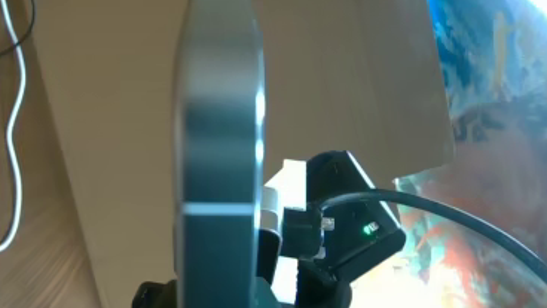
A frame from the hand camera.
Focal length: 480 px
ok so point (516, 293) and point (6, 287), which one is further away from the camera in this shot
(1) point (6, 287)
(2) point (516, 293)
(2)
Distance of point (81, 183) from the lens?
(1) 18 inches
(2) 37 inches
(2)
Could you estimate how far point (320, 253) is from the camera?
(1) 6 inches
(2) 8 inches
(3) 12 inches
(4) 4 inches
(2)
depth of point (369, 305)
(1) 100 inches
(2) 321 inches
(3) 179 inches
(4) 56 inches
(1)
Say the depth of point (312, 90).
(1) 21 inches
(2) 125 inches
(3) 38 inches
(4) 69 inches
(3)
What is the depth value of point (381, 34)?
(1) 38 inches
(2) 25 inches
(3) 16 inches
(1)
